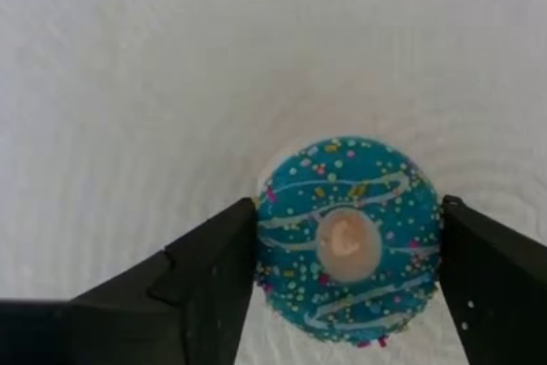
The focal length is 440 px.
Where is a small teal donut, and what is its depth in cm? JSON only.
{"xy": [349, 205], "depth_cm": 9.1}
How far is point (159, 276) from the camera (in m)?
0.07
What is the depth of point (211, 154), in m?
0.12
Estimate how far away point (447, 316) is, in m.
0.13
